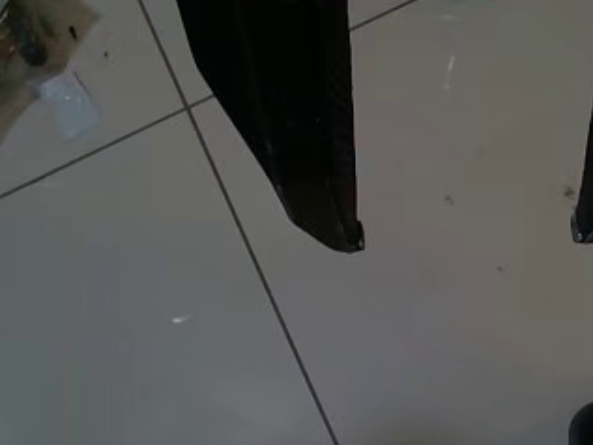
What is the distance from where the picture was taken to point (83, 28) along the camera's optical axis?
2.520ft

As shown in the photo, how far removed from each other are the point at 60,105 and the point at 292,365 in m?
0.326

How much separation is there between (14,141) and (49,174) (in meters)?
0.050

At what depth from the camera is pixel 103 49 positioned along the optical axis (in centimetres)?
75.5

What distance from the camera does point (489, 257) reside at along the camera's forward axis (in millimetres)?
621

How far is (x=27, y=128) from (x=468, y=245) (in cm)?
41.4

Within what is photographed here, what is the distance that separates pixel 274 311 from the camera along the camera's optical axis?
2.102 feet

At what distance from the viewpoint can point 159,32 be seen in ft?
2.462

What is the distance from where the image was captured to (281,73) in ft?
0.253

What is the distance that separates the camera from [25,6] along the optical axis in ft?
2.417

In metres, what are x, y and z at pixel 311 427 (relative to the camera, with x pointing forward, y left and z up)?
(0.601, -0.010, -0.168)

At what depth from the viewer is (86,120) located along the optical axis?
2.396ft

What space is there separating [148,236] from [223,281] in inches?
3.09

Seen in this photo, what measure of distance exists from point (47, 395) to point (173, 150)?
236 mm

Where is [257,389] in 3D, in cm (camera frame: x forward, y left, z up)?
(61.9, 3.4, -14.0)

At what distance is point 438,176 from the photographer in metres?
0.650

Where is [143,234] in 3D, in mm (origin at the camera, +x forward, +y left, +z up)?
(681, 132, -14)

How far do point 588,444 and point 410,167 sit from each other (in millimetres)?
276
